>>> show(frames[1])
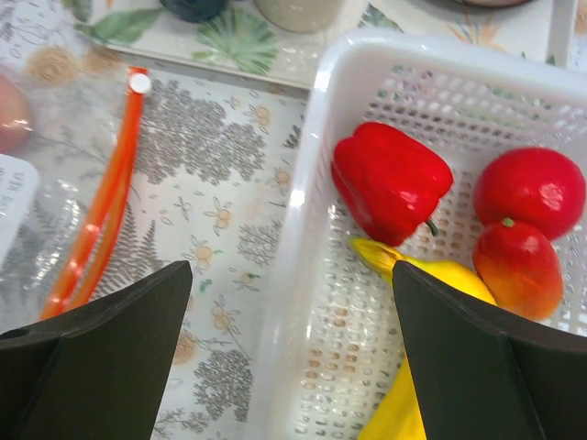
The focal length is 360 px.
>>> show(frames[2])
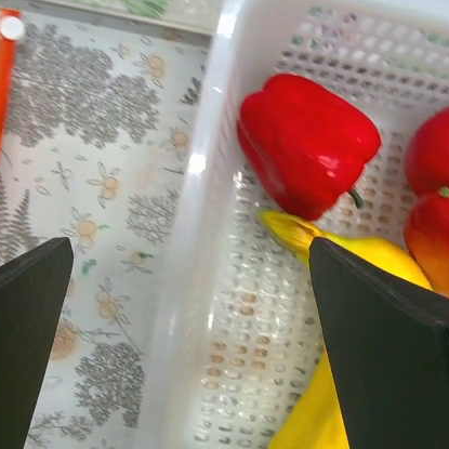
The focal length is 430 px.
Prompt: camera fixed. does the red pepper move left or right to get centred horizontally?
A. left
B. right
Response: A.

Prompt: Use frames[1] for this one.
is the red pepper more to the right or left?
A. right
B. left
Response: A.

